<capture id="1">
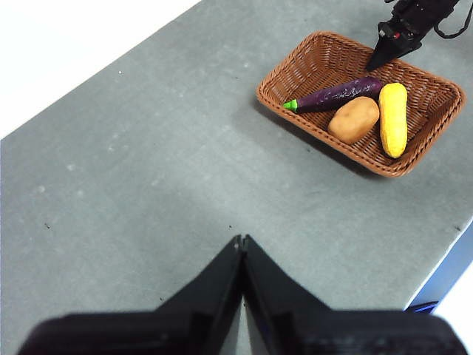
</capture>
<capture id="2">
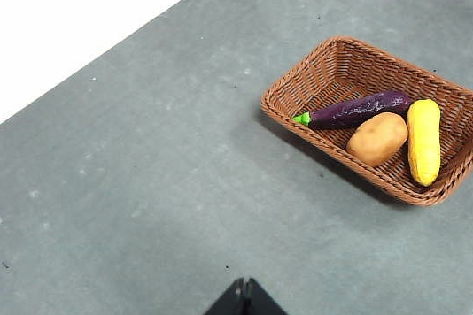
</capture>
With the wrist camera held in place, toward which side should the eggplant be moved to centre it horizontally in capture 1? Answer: left
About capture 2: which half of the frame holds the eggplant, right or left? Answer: right
